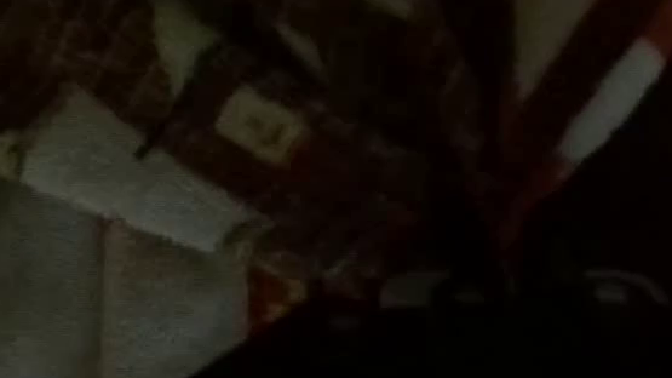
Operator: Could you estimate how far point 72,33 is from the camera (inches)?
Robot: 7.1 inches
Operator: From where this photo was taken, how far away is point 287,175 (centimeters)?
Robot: 17.3 centimeters
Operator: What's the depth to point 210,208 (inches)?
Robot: 6.9 inches
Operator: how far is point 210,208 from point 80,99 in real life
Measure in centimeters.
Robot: 3.5 centimeters
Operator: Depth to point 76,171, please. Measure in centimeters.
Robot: 18.0 centimeters
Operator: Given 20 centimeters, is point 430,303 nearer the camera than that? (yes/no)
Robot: Yes
